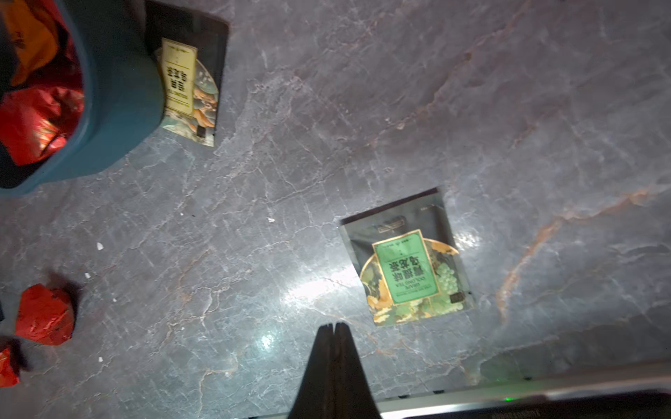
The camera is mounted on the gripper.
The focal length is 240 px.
- For the log: distance between the point at (x=497, y=232) and the point at (x=300, y=120) (inches)?
= 7
- Is the point at (x=178, y=59) nearer to the point the photo was taken from than the point at (x=481, y=87)? Return a boolean.
= False
- Is the point at (x=298, y=386) more remote from the camera than the point at (x=497, y=232)? Return a boolean.
= True
- how far the point at (x=481, y=87) from the point at (x=298, y=386)
Measure in inches.
= 12
- What distance separates the point at (x=508, y=407) from the camera (inches)?
= 7
